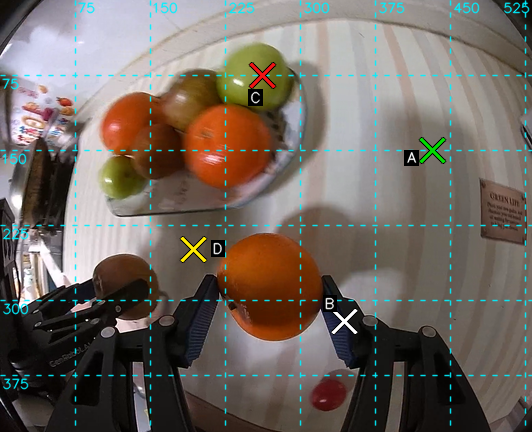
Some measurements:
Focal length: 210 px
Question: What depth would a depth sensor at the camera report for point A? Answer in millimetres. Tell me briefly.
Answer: The camera is 126 mm from point A.

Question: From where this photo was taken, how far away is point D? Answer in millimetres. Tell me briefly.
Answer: It's 194 mm away.

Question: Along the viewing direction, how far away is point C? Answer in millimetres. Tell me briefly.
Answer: It's about 123 mm away.

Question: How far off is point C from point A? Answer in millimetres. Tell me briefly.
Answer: They're about 142 mm apart.

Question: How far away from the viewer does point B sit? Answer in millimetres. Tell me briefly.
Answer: The depth is 71 mm.

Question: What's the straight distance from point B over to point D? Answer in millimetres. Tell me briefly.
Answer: Around 158 mm, point to point.

